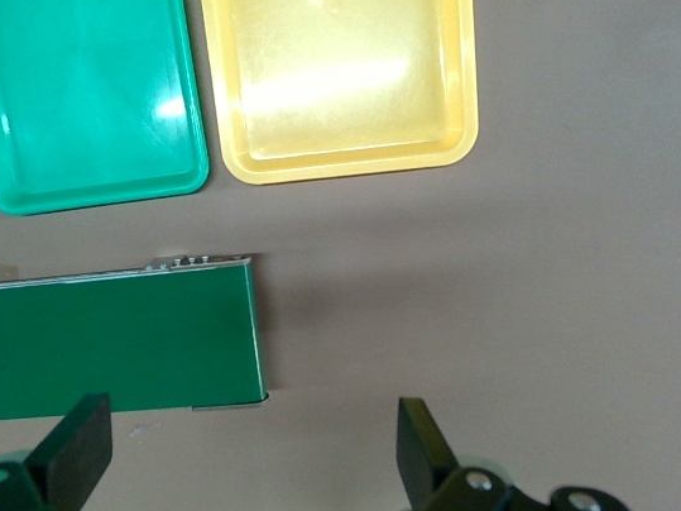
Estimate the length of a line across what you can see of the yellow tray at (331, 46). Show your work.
Actual size ~ 26.6 cm
Opposite edges: (209, 56), (474, 44)
Size in the image = sqrt((474 - 209)**2 + (56 - 44)**2) = 265 px
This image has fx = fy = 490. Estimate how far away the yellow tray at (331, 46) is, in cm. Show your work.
Depth = focal length * actual size / size in the image = 490 * 26.6 / 265 = 49.2 cm
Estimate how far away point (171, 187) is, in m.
0.53
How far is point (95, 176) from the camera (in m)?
0.56
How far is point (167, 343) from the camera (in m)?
0.51
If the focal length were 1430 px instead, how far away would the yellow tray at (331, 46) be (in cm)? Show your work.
Depth = focal length * actual size / size in the image = 1430 * 26.6 / 265 = 143.5 cm
